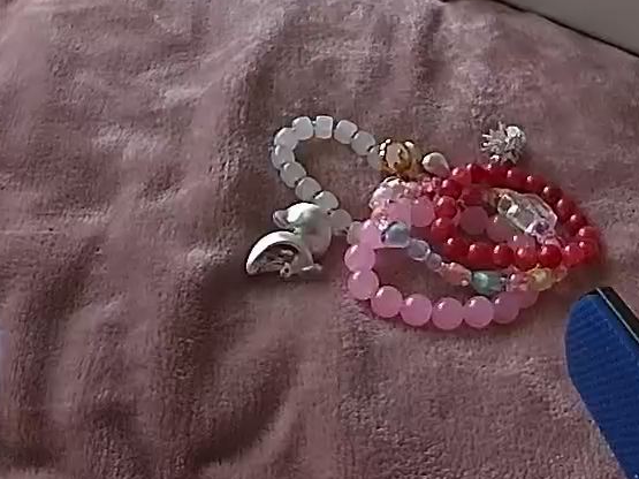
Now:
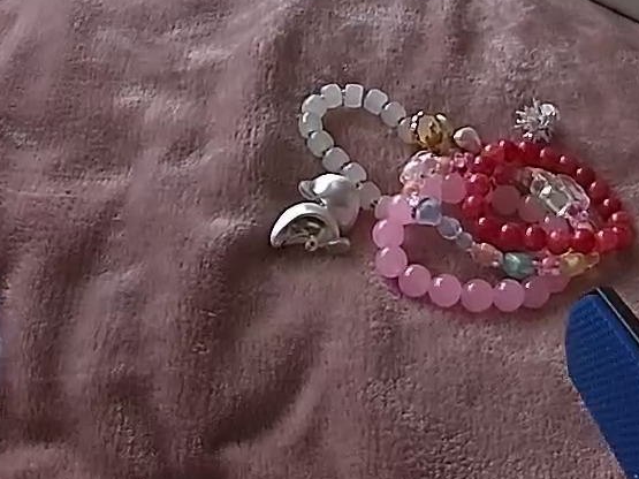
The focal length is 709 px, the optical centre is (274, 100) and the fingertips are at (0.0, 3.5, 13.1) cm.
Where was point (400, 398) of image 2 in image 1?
[374, 414]
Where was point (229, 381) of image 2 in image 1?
[209, 404]
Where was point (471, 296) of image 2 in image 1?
[441, 314]
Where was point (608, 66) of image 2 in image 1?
[572, 86]
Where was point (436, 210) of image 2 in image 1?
[405, 233]
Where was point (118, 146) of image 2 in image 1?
[97, 184]
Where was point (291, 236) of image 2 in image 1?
[265, 264]
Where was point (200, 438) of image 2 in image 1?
[183, 458]
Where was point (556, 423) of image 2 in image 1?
[529, 432]
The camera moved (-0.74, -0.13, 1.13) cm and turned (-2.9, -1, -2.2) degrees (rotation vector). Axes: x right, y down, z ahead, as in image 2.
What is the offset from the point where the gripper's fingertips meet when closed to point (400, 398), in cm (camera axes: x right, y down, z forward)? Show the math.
In image 1: (374, 414)
Lens distortion: too large to triangulate
Depth ≈ 21.4 cm
Right of the camera ≈ 4.1 cm
Down from the camera ≈ 9.7 cm
From the fingertips = (right, down, depth) - fingertips = (4.1, 9.7, 21.4) - (0.0, 3.5, 13.1) = (4.1, 6.2, 8.3) cm
Is that point where the fingertips would close? no
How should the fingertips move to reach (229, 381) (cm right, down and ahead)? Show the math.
In image 1: (209, 404)
Lens distortion: too large to triangulate
Depth ≈ 22.2 cm
Right of the camera ≈ -1.5 cm
Down from the camera ≈ 9.3 cm
From the fingertips = (right, down, depth) - fingertips = (-1.5, 9.3, 22.2) - (0.0, 3.5, 13.1) = (-1.5, 5.8, 9.1) cm
Is that point where the fingertips would close? no
